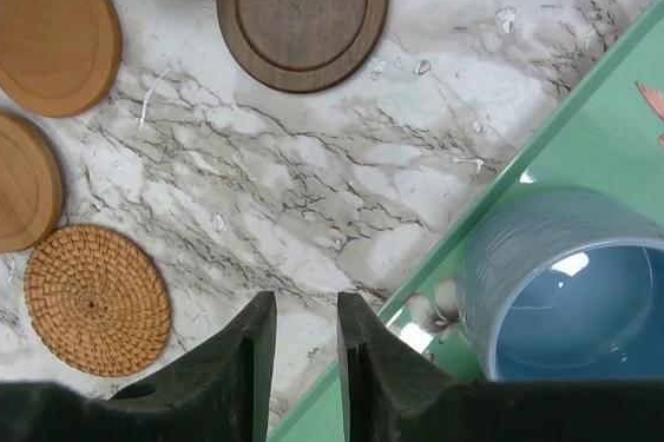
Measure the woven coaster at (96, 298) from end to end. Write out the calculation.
Physical span ≈ 10.5 cm
Endpoints: (50, 236), (143, 366)
Span in the image = √((143 - 50)² + (366 - 236)²) = 160 px
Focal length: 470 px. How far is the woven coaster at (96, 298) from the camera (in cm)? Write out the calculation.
Depth = focal length · physical span / span in the image = 470 · 10.5 / 160 = 30.8 cm
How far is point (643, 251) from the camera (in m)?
0.230
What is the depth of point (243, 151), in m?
0.267
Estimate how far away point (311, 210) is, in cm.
26.8
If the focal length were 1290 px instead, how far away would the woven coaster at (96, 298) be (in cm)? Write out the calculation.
Depth = focal length · physical span / span in the image = 1290 · 10.5 / 160 = 84.7 cm
